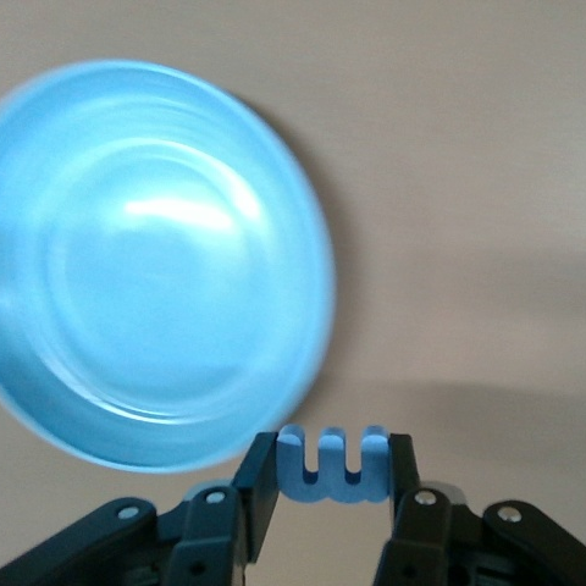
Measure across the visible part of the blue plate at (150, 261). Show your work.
Real span ≈ 19.6 cm
Edge pixels: (150, 64), (150, 470)
Span in the image = 470 - 64 = 406 px
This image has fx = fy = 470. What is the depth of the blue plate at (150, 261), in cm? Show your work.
Depth = focal length * real span / span in the image = 470 * 19.6 / 406 = 22.7 cm
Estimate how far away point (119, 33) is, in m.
0.23
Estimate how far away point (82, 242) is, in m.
0.25
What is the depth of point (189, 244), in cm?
24.2
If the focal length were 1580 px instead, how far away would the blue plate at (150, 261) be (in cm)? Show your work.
Depth = focal length * real span / span in the image = 1580 * 19.6 / 406 = 76.3 cm
